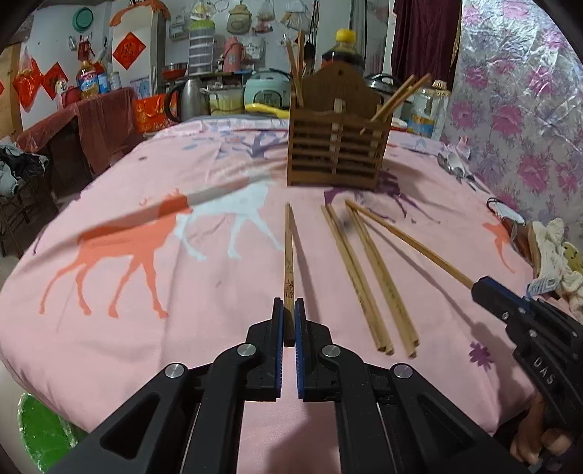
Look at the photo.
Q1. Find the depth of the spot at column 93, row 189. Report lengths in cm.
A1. Maybe 31.6 cm.

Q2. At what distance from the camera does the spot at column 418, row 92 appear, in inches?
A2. About 28.2 in.

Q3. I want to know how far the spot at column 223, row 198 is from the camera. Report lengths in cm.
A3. 29.7 cm from the camera.

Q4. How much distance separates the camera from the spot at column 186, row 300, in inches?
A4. Close to 6.8 in.

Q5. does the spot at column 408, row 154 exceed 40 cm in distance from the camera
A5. yes

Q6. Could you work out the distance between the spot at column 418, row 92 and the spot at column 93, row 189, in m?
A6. Estimated: 1.108 m.

